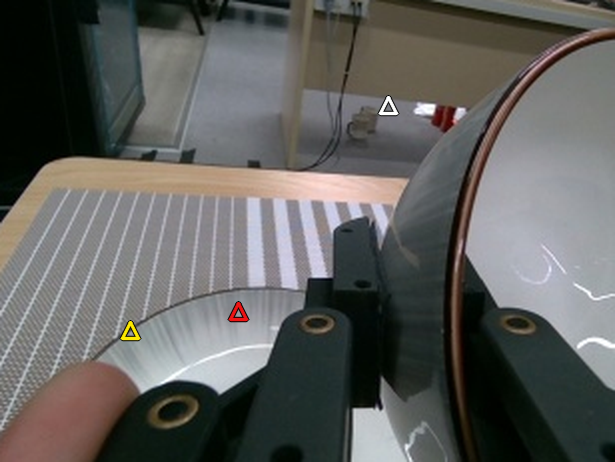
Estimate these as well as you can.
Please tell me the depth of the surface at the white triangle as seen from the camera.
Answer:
~2.506 m
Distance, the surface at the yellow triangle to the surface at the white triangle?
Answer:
~2.478 m
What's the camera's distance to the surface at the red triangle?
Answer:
~0.254 m
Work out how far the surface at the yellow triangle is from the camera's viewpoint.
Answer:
~0.225 m
